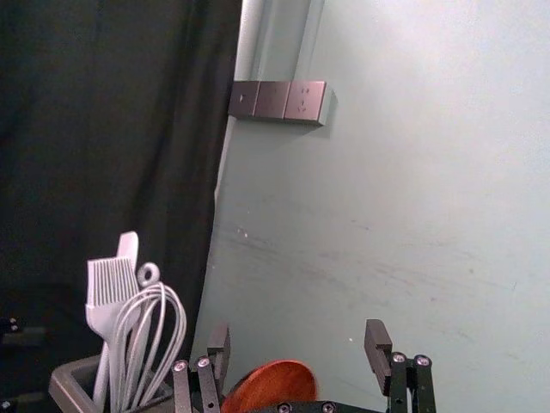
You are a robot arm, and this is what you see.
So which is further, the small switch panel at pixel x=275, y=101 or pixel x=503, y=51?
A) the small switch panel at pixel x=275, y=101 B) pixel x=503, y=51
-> A
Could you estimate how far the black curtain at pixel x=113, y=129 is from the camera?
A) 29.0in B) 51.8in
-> A
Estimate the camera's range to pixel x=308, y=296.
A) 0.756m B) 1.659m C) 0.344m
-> A
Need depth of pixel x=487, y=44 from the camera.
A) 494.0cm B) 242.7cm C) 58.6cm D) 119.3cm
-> C
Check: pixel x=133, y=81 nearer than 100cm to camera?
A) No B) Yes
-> B
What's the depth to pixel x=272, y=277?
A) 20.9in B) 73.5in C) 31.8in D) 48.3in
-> C
